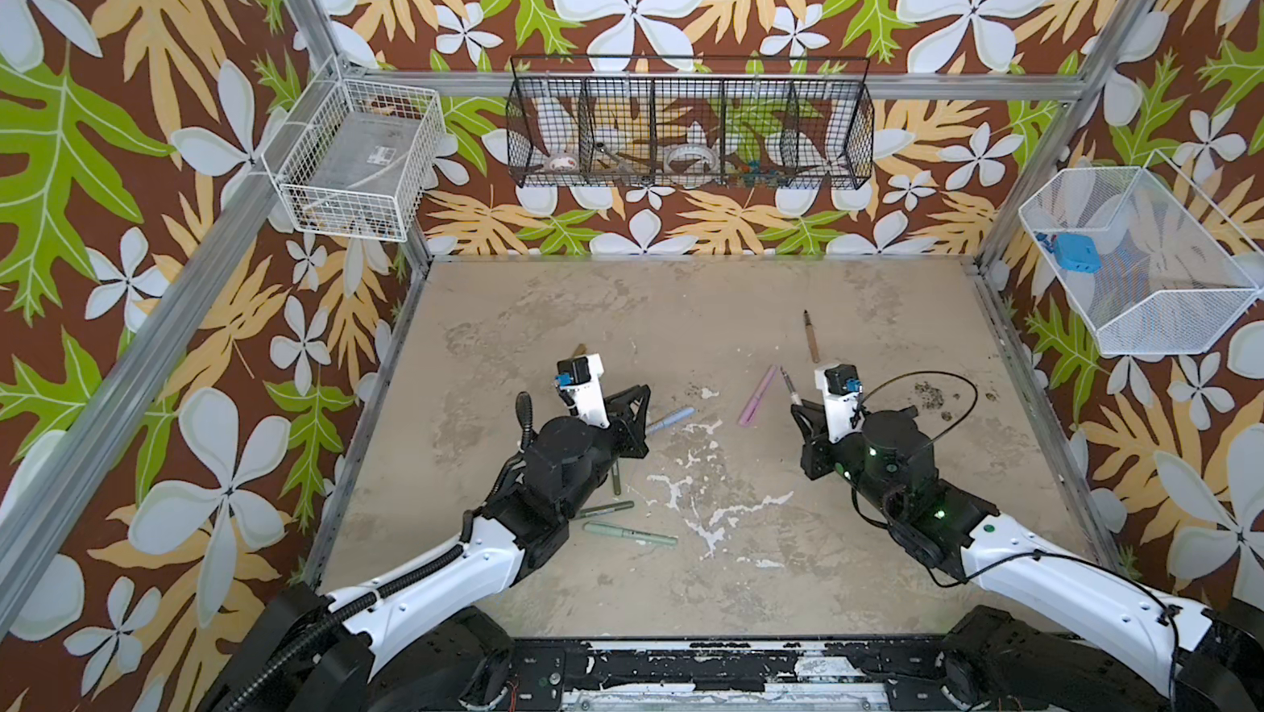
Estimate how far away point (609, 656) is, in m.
0.773
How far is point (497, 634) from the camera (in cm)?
66.9
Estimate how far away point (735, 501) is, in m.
0.906
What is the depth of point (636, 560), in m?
0.853
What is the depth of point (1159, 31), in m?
0.826
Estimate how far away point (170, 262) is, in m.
0.633
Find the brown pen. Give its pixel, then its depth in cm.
(811, 340), 109.6 cm
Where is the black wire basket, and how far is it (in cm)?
(656, 121), 98.4 cm
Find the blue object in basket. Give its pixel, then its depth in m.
(1074, 251), 0.875 m
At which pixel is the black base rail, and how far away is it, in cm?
(907, 672), 75.9 cm
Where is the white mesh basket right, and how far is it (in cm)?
(1154, 272), 82.2 cm
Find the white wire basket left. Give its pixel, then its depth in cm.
(358, 159), 87.7 cm
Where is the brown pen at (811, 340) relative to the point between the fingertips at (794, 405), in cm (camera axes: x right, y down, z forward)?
8.7, -8.1, 27.4
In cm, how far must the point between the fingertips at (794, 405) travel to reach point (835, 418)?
11.1
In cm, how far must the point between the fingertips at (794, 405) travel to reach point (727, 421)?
19.0
